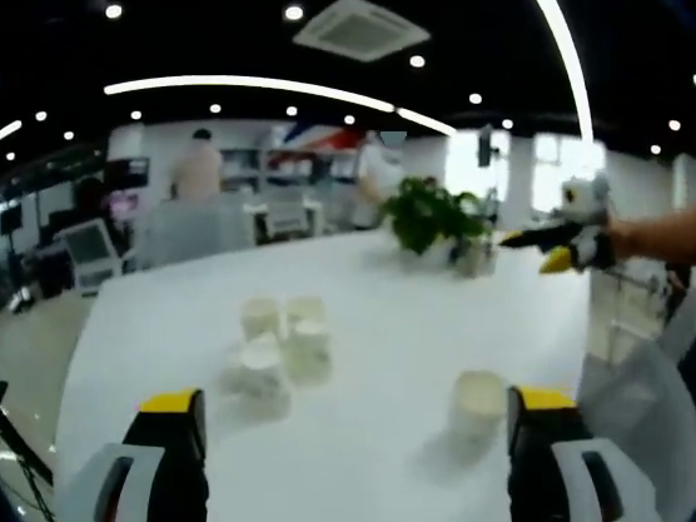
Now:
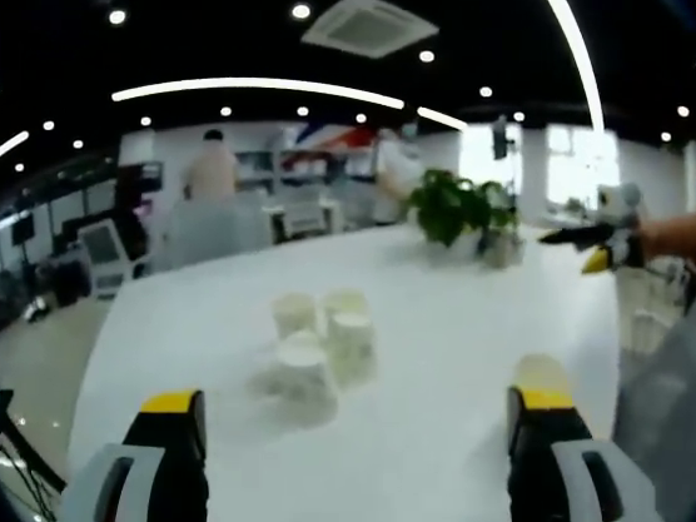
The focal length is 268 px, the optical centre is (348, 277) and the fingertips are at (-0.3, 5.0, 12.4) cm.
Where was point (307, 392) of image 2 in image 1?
[263, 393]
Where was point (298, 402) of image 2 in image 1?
[256, 401]
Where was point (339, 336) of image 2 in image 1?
[297, 341]
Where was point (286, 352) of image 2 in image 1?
[247, 355]
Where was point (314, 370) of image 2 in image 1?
[270, 373]
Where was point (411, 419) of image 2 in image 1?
[359, 421]
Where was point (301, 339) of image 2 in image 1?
[262, 343]
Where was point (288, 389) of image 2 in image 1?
[247, 390]
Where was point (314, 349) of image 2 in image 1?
[272, 353]
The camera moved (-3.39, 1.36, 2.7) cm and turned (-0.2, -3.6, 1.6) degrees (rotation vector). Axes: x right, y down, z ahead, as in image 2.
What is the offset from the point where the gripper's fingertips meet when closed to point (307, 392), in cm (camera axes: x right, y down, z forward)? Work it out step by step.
In image 1: (263, 393)
Lens distortion: too large to triangulate
Depth: about 26.1 cm
Right of the camera: about -4.3 cm
Down from the camera: about 12.0 cm
Offset = (right, down, depth) - fingertips = (-4.3, 12.0, 26.1) - (-0.3, 5.0, 12.4) = (-4.0, 7.0, 13.7) cm
Between the fingers? no
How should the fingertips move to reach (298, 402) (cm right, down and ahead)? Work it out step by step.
In image 1: (256, 401)
Lens distortion: too large to triangulate
Depth: about 26.8 cm
Right of the camera: about -5.5 cm
Down from the camera: about 13.7 cm
Offset = (right, down, depth) - fingertips = (-5.5, 13.7, 26.8) - (-0.3, 5.0, 12.4) = (-5.2, 8.7, 14.4) cm
Between the fingers? no
